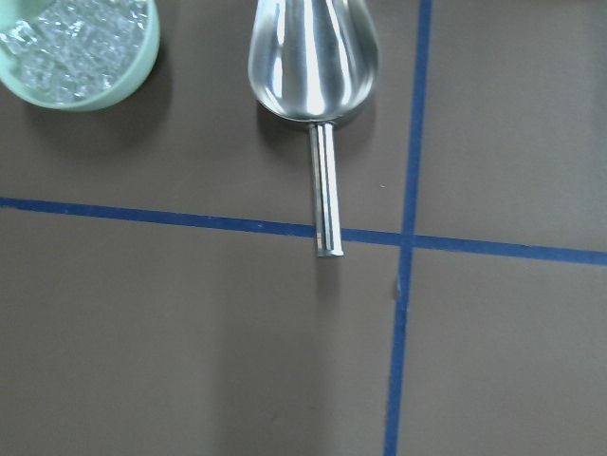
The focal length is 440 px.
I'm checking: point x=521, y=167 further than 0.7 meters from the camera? No.
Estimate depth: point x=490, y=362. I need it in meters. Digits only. 0.327
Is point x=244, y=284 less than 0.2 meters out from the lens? No.
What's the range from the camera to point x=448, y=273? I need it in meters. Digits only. 0.334
